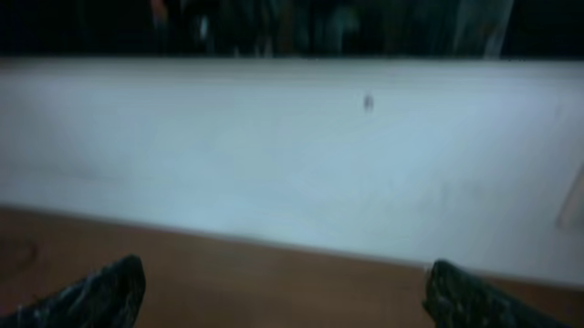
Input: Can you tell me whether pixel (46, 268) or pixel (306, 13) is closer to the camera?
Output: Pixel (306, 13).
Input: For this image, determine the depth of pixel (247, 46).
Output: Approximately 535 mm.
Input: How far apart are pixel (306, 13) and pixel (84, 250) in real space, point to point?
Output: Approximately 659 mm.
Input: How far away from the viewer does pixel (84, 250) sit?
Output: Approximately 633 mm.
